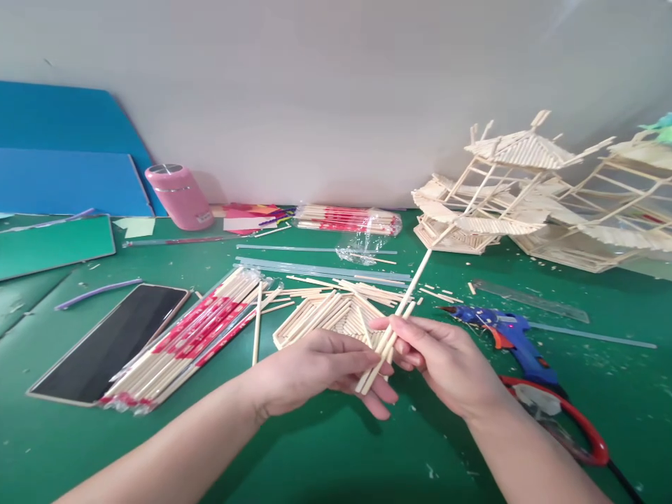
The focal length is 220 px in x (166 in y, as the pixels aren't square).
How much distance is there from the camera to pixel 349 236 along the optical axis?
1.400ft

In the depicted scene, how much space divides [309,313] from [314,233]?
0.205 metres

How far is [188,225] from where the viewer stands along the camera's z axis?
1.259ft

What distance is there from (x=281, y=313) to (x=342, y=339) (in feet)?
0.467

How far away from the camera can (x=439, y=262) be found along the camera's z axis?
17.32 inches

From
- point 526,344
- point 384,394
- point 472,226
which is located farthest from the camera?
point 472,226

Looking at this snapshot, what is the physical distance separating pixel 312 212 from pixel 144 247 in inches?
12.68

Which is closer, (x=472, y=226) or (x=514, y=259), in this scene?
(x=472, y=226)

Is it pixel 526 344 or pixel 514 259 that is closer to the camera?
pixel 526 344

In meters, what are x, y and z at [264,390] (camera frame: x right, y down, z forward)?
(-0.050, 0.125, 0.147)

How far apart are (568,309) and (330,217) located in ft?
1.468

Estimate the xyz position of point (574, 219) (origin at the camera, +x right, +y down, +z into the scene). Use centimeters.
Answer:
(38.1, -7.0, 38.9)

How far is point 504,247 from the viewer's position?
506 mm

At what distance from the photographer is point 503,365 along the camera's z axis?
0.301m

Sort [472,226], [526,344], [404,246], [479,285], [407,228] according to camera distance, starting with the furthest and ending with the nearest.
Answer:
[407,228] > [404,246] > [479,285] > [472,226] > [526,344]

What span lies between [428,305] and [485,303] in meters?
0.098

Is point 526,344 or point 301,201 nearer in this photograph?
point 526,344

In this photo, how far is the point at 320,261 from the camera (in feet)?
1.268

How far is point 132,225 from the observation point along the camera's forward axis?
0.392 m

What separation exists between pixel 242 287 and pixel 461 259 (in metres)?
0.407

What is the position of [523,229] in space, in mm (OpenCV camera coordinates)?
(285, -46, 364)

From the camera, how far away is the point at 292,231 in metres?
0.434

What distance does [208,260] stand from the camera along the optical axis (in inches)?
13.96
